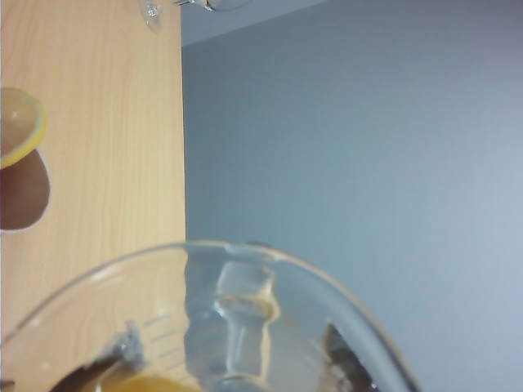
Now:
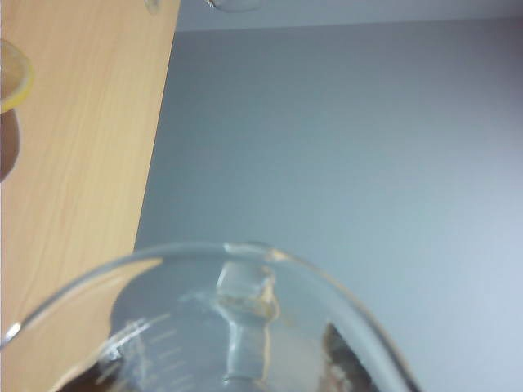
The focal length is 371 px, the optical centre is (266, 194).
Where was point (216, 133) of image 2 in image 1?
[245, 134]
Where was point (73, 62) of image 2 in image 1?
[91, 96]
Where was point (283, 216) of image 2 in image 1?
[327, 202]
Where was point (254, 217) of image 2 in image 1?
[298, 208]
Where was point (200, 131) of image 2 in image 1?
[229, 136]
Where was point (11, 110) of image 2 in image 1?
[34, 151]
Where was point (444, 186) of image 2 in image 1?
[491, 136]
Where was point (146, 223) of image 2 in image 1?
[197, 235]
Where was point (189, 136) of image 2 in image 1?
[220, 143]
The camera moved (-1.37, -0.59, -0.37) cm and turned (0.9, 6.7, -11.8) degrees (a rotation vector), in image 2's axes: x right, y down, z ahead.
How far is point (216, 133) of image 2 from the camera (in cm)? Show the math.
Match in image 1: (245, 134)
Lens distortion: small
Without the rotation = (245, 134) rotated by (-0.9, -6.7, 11.8) degrees = (214, 132)
Parallax in x = 214 - 216 = -2 px, too small to triangulate
Depth ≈ 198.2 cm
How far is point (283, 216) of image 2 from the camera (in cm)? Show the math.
Match in image 1: (327, 202)
Lens distortion: small
Without the rotation = (327, 202) rotated by (-0.9, -6.7, 11.8) degrees = (280, 215)
Parallax in x = 280 - 283 = -3 px, too small to triangulate
Depth ≈ 168.3 cm
